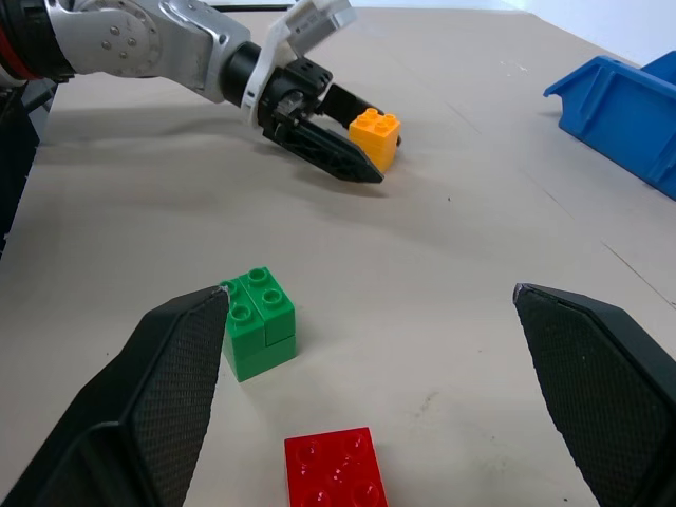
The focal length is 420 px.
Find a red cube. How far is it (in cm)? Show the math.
Position in the image: (335, 467)
Opposite edges: (287, 475), (379, 466)
Size in pixels = √((379 − 287)² + (475 − 466)²) = 92 px
Physical size ≈ 3.0 cm
Depth = focal length × physical size / size in pixels = 420 × 3.0 / 92 = 13.7 cm
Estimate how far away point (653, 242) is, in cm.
30.6
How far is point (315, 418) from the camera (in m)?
0.181
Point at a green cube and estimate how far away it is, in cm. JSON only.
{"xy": [260, 322], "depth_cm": 17.5}
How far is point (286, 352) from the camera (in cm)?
19.7
